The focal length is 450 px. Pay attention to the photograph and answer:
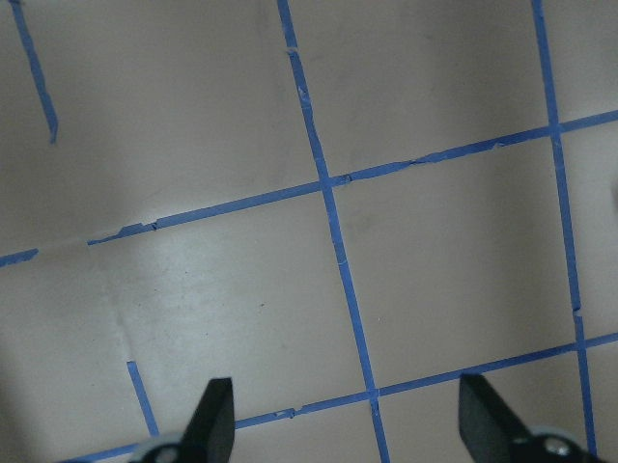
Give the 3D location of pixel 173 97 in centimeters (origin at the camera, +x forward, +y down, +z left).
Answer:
(42.4, -12.8, 13.0)

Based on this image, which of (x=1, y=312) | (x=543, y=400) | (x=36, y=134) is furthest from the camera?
(x=543, y=400)

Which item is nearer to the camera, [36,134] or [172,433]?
[36,134]

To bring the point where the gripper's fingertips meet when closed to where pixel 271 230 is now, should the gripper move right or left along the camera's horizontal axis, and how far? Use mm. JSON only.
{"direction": "left", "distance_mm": 51}

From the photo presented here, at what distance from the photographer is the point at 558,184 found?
455 mm

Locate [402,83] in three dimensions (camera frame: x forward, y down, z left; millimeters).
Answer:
(430, -144, -88)

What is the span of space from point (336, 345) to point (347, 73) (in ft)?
0.91

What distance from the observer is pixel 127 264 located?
0.45m

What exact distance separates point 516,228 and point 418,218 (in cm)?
10.3

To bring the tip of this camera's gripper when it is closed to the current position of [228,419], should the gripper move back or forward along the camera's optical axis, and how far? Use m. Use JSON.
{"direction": "back", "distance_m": 0.020}

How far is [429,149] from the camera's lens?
1.454ft

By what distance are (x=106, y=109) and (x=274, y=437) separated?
0.39m

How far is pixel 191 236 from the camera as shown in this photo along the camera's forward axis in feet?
1.48

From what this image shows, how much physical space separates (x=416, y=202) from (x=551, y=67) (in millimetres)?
182

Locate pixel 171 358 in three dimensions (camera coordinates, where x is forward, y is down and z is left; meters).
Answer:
(0.475, 0.133, 0.147)

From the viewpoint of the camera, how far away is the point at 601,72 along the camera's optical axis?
1.425 ft

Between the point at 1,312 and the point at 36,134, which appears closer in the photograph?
the point at 36,134

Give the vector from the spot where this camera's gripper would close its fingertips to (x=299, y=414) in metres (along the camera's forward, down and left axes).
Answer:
(0.334, 0.142, 0.024)

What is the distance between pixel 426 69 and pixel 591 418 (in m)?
0.43

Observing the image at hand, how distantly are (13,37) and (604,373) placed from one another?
696 mm

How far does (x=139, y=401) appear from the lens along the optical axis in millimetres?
484

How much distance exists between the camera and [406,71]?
1.402 feet

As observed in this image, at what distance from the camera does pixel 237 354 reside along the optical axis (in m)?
0.48

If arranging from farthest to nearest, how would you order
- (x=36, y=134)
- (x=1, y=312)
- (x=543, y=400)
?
(x=543, y=400), (x=1, y=312), (x=36, y=134)

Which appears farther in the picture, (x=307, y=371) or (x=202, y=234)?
(x=307, y=371)

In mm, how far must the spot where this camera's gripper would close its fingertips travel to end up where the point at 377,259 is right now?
310

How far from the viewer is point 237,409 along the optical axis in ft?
1.61
